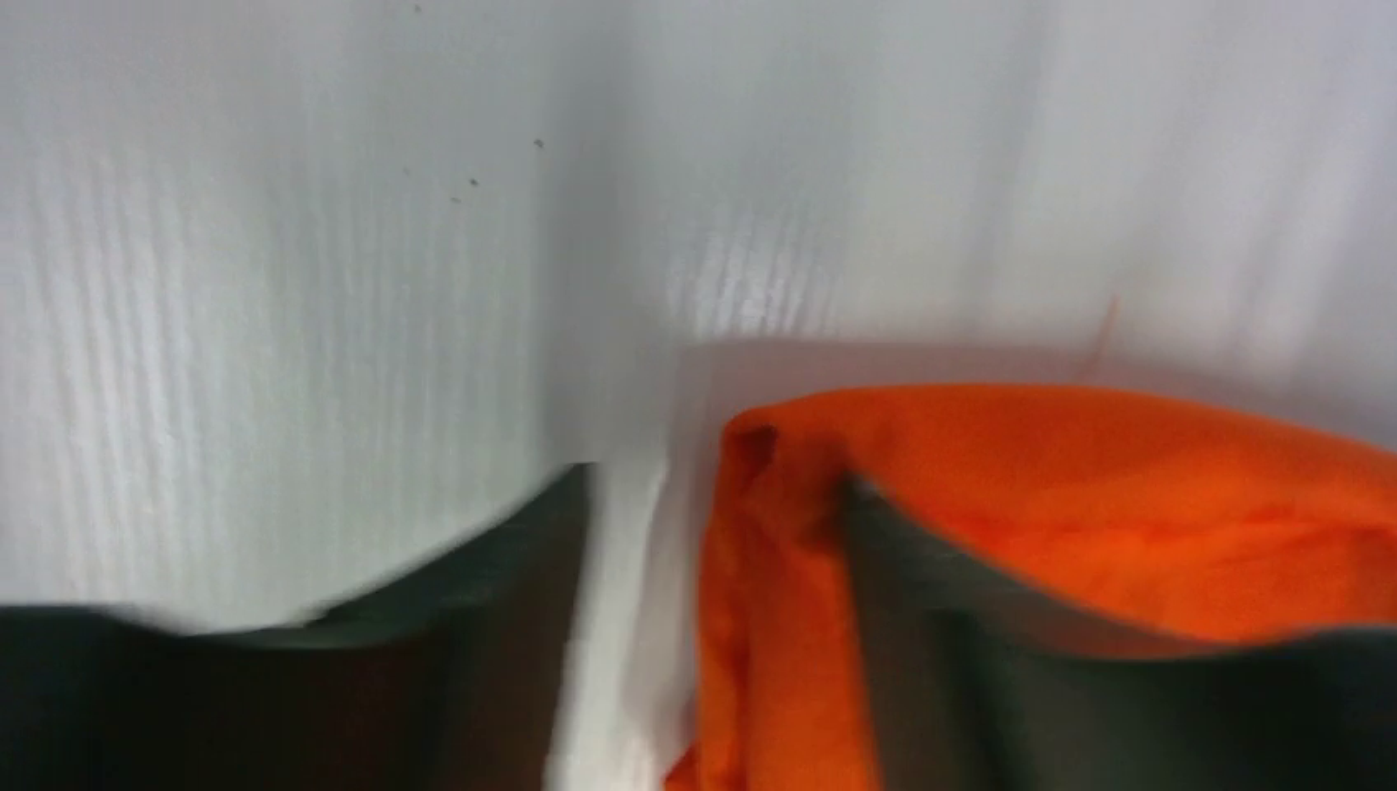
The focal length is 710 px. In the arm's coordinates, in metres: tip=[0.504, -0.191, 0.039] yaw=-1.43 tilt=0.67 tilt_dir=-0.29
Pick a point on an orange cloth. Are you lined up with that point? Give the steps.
Orange cloth: at (1195, 518)
Going straight down, the gripper lands at: (690, 463)
Error right in the picture ~ 0.121 m
Error up in the picture ~ -0.017 m
Picture right, in the arm's axes = (cos(yaw), sin(yaw)) = (cos(-1.43), sin(-1.43)) = (0.140, -0.990)
Picture up, in the arm's axes = (-sin(yaw), cos(yaw)) = (0.990, 0.140)
Move = error right * picture right + error up * picture up = 0.121 * (0.140, -0.990) + (-0.017) * (0.990, 0.140) = (0.000, -0.122) m
New position = tip + move = (0.504, -0.191) + (0.000, -0.122) = (0.504, -0.313) m
Distance to move = sqrt(0.000**2 + (-0.122)**2) = 0.122 m
Lined up (within 0.02 m)? 0.122 >= 0.02, so no
